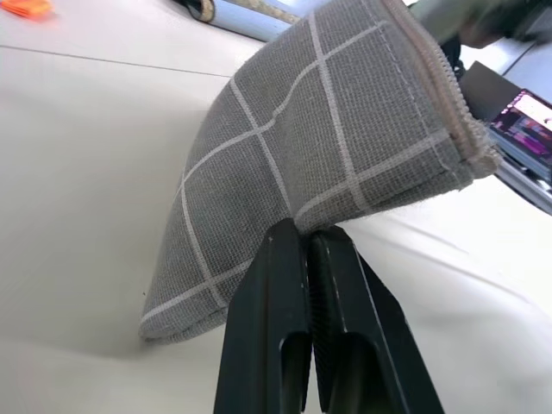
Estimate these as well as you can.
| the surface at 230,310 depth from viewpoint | 7 cm |
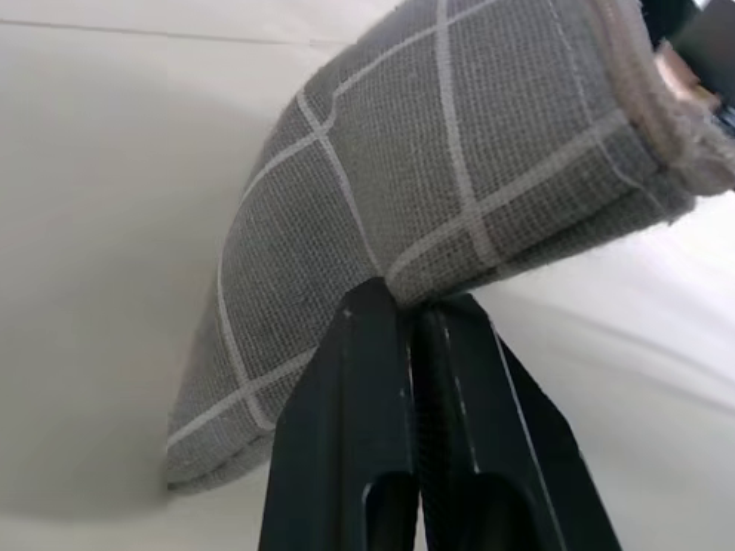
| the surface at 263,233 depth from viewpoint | 11 cm |
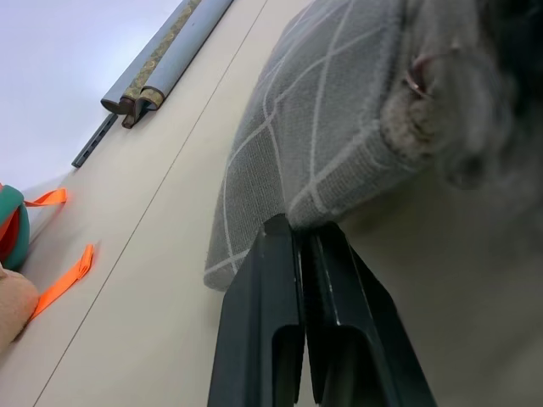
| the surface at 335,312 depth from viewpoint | 6 cm |
